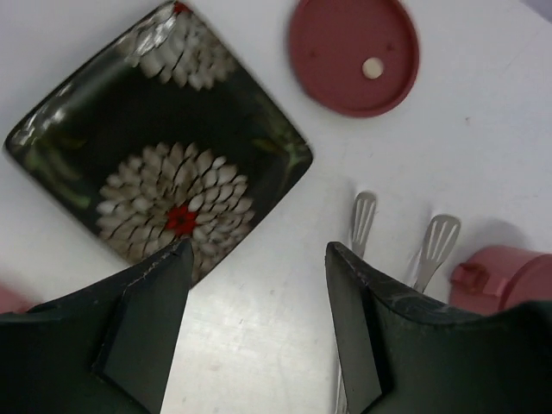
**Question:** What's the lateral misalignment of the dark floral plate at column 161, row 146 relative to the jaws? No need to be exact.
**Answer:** 4 in left

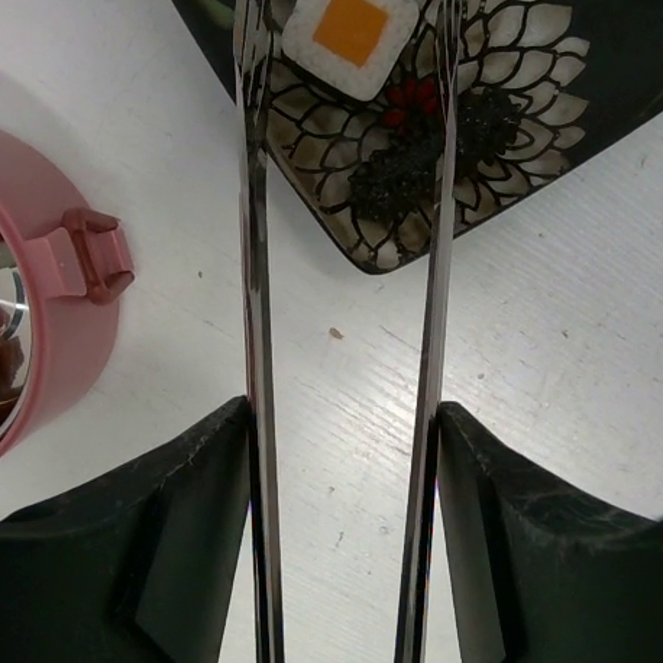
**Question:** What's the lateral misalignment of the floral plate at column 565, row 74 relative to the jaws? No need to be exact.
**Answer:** 3 in right

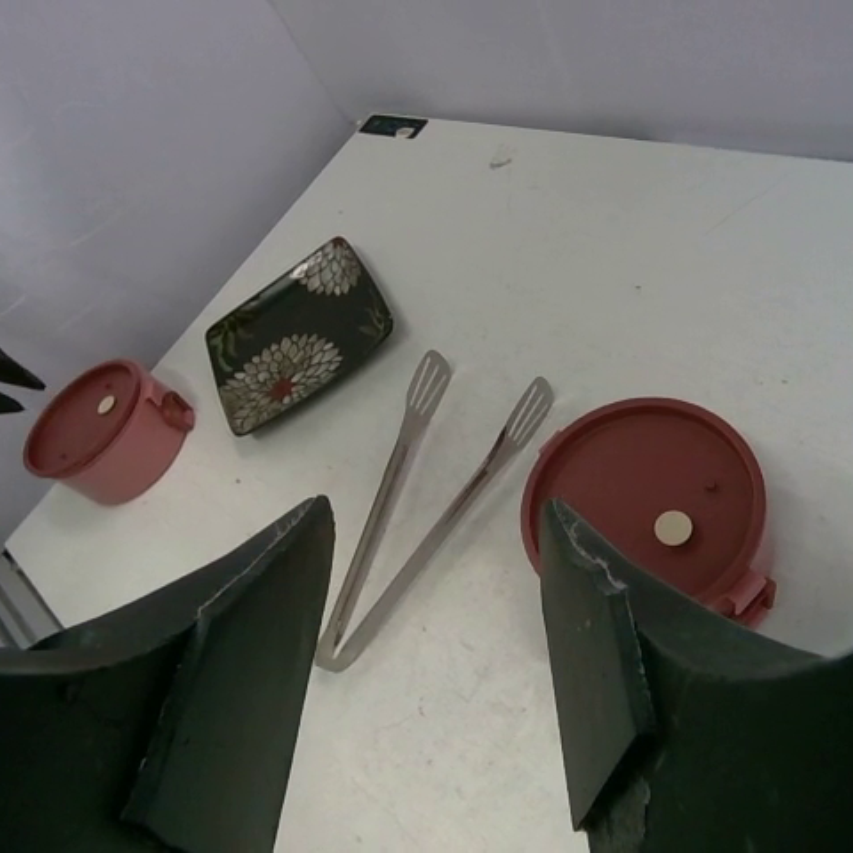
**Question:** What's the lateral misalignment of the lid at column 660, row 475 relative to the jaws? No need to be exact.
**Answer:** 5 in right

